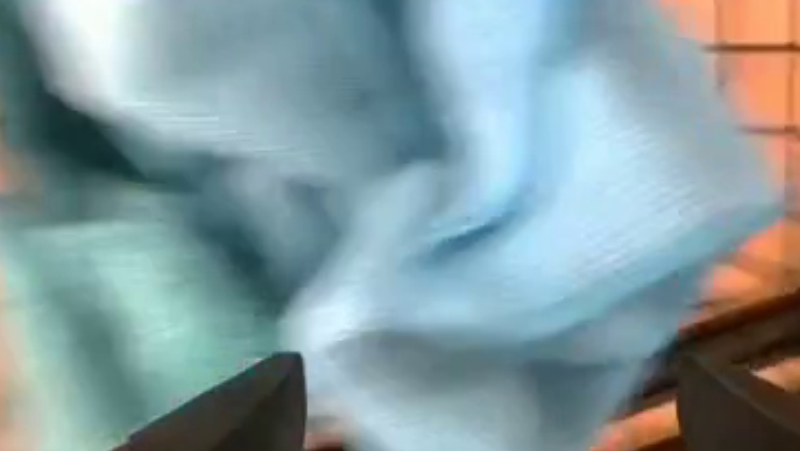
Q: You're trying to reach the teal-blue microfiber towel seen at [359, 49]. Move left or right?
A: left
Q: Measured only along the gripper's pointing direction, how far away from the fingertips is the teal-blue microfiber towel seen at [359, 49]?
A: about 71 mm
